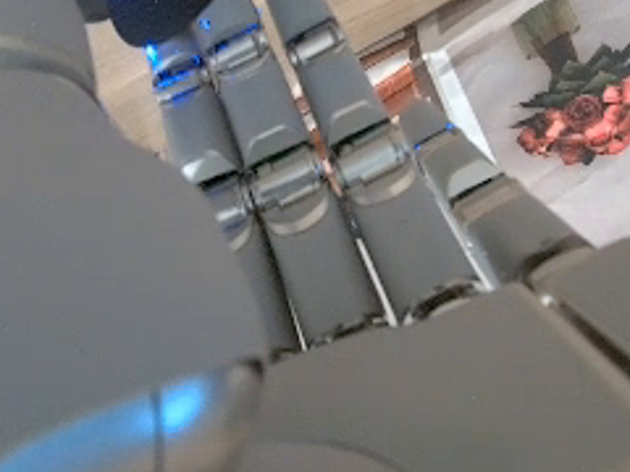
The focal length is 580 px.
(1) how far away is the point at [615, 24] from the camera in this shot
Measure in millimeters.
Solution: 417mm
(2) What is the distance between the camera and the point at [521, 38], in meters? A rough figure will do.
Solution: 0.45m
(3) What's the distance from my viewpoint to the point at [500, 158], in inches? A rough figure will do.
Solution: 18in
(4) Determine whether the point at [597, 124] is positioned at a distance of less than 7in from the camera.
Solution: no
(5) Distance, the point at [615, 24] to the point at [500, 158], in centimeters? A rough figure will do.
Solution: 11cm
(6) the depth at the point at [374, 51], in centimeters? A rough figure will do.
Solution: 52cm
